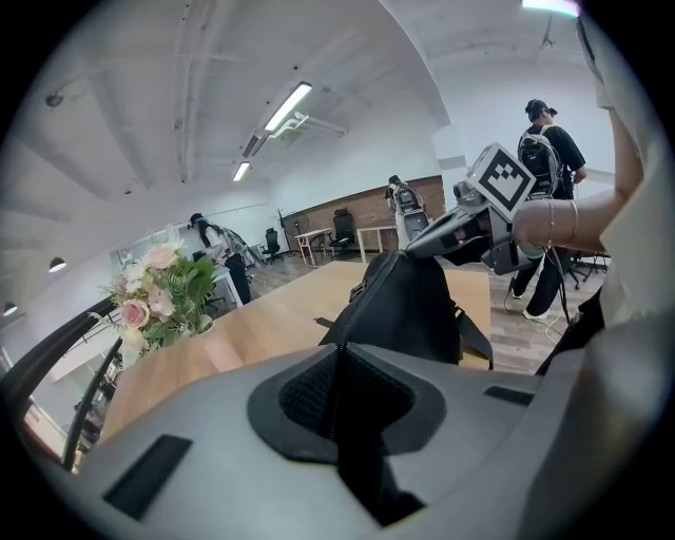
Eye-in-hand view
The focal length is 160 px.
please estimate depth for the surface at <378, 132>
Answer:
around 2392mm
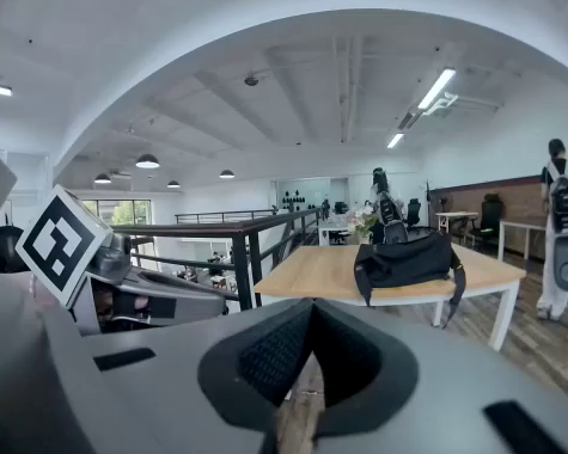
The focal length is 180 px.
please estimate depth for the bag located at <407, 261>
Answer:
around 611mm
